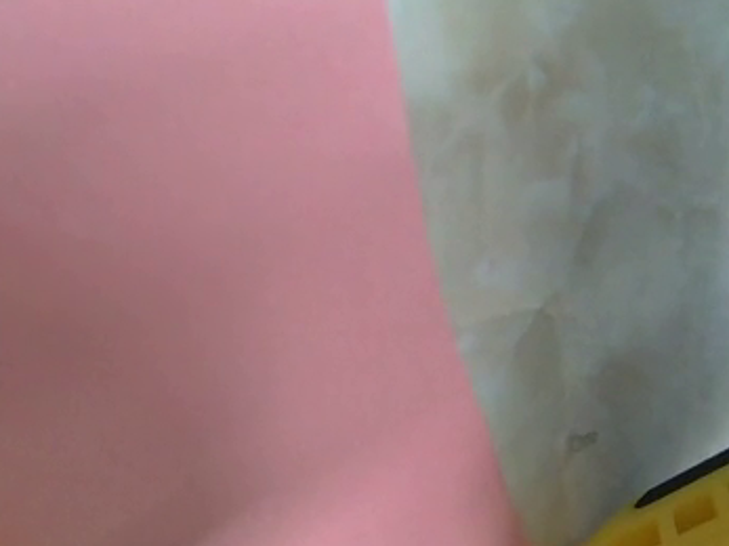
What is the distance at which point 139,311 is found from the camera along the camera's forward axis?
0.101 metres

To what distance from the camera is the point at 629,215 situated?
182 mm

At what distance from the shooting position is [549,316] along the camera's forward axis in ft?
0.533

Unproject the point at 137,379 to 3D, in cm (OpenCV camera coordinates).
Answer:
(-2.8, 1.3, 10.0)

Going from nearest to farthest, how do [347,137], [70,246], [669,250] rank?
[70,246], [347,137], [669,250]

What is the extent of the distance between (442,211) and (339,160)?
2.4 cm

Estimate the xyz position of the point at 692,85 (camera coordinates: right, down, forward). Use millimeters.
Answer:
(75, -43, 202)

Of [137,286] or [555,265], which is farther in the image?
[555,265]

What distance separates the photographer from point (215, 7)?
109mm

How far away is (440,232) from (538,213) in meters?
0.028

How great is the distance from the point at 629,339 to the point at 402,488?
0.073 m

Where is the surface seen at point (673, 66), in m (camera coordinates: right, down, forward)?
(0.068, -0.046, 0.196)

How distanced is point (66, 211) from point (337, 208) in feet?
0.141

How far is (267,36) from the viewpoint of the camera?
115 mm

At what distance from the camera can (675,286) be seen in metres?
0.197

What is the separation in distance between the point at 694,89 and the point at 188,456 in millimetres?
153

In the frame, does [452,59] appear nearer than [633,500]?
Yes

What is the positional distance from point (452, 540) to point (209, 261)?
6.9 centimetres

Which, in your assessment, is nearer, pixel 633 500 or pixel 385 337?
pixel 385 337

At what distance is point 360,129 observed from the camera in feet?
0.418

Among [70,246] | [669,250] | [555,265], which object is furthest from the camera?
[669,250]

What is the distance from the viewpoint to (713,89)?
0.209 m

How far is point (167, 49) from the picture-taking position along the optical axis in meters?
0.104
